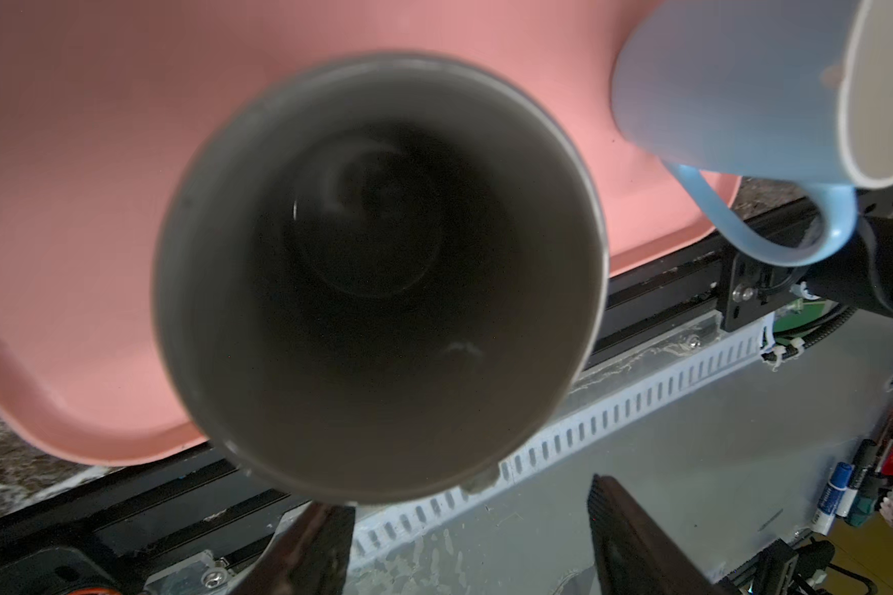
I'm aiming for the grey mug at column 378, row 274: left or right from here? Left
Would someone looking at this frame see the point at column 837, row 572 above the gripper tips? No
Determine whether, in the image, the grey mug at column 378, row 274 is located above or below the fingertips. Above
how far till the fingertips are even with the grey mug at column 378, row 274 91mm
